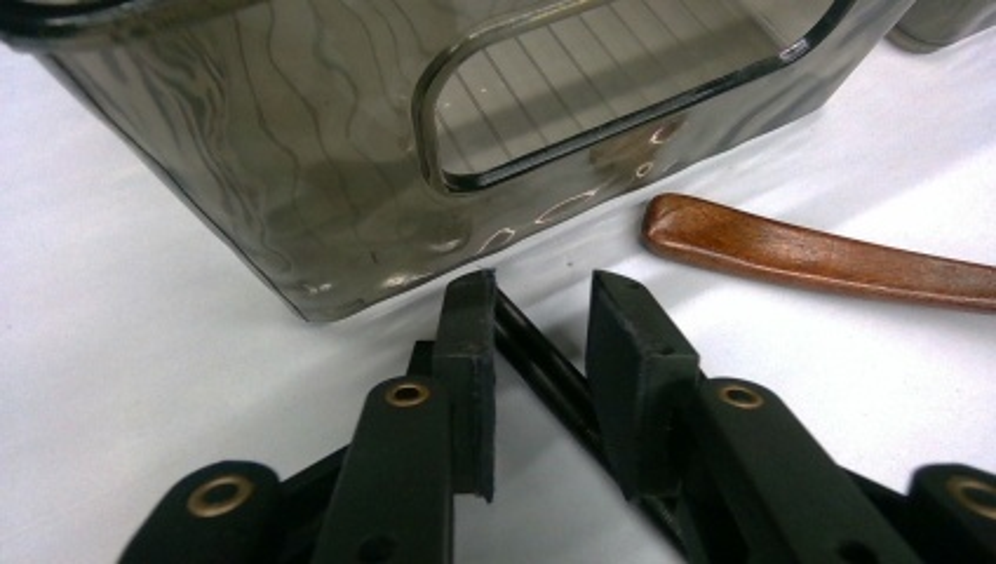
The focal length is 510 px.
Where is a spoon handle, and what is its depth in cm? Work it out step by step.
Position in the image: (825, 262)
Endpoints: (813, 286), (826, 234)
Apparent size = √((826 − 813)² + (286 − 234)²) = 54 px
Actual size ≈ 1.3 cm
Distance = focal length × actual size ÷ apparent size = 510 × 1.3 ÷ 54 = 12.3 cm
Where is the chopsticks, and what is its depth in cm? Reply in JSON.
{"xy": [534, 353], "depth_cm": 10.6}
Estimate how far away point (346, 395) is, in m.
0.110
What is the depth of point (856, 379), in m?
0.113
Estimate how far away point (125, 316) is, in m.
0.116
